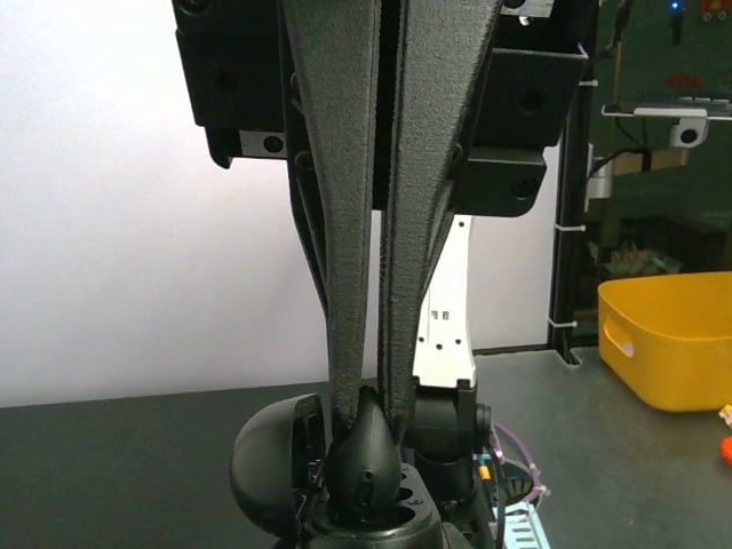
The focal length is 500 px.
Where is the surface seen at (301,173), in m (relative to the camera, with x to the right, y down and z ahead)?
(-0.014, -0.022, 0.111)

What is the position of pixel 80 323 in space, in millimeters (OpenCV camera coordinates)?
(-446, 76, 780)

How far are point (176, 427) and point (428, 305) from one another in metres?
0.434

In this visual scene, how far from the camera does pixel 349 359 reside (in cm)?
9.1

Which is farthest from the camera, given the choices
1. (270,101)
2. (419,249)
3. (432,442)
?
(432,442)

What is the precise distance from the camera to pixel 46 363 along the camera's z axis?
2.618 feet

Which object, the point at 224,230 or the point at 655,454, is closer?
the point at 655,454

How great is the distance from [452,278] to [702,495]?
0.358 metres

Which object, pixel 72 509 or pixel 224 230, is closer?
pixel 72 509

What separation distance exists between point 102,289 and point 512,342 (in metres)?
0.661

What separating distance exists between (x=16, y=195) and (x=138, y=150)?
19.0cm

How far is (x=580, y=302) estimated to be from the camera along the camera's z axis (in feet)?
2.627

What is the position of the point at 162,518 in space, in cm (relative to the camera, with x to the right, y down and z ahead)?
(-21.8, 26.3, 53.3)

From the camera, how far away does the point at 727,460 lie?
1.790ft

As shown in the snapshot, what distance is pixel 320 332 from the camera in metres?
0.805

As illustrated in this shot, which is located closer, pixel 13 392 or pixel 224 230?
pixel 224 230

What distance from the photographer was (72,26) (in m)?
0.649

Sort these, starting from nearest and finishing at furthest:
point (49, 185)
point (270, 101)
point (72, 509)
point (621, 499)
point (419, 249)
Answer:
1. point (419, 249)
2. point (270, 101)
3. point (621, 499)
4. point (72, 509)
5. point (49, 185)

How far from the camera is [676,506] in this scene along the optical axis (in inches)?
19.61

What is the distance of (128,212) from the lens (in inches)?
28.74

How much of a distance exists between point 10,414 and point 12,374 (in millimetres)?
80

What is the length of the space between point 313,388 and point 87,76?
21.21 inches

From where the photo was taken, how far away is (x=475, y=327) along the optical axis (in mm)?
821
